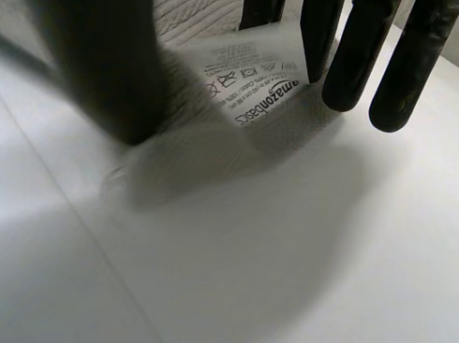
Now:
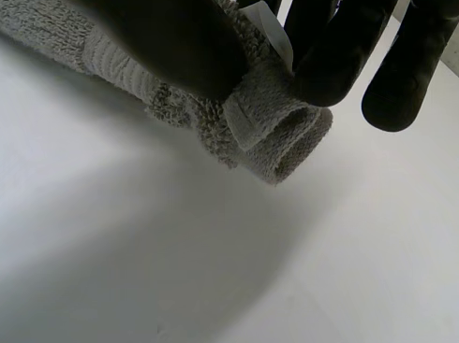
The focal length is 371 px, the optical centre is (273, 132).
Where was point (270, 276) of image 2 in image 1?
out of view
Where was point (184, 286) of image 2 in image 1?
out of view
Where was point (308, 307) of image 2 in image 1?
out of view
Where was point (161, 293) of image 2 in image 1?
out of view
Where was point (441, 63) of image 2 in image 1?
out of view
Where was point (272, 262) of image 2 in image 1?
out of view
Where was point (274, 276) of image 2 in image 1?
out of view
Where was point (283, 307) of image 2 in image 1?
out of view
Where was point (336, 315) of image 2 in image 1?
out of view
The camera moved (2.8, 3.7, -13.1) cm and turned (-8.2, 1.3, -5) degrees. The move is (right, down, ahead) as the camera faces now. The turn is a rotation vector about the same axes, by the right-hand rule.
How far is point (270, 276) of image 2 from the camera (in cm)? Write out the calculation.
Same point in image 1: out of view, so can't triangulate
Estimated depth ≈ 17.7 cm
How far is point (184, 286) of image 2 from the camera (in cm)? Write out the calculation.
Same point in image 1: out of view, so can't triangulate
Estimated depth ≈ 15.3 cm
